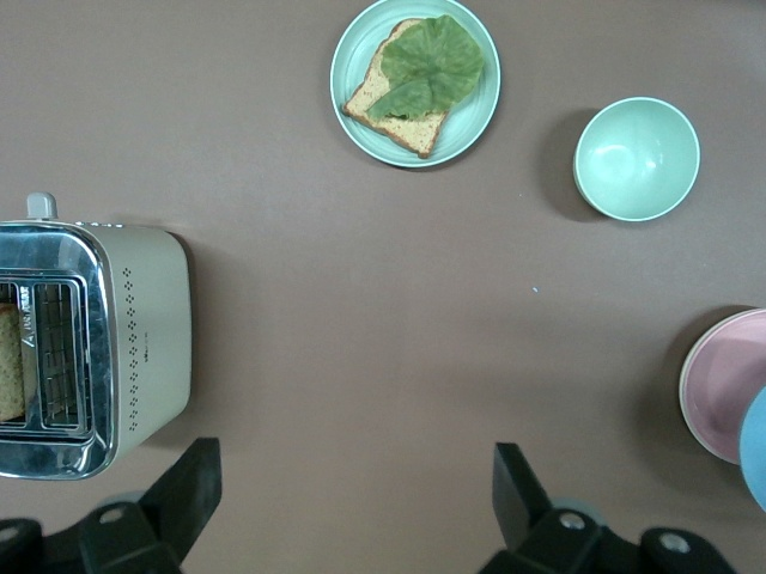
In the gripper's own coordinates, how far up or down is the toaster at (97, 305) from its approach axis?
2.6 cm up

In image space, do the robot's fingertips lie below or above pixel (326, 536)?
above

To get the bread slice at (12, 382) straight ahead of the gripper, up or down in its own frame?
down

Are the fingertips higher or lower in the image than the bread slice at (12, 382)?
lower

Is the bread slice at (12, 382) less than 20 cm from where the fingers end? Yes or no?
no

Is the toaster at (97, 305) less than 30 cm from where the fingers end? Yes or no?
no

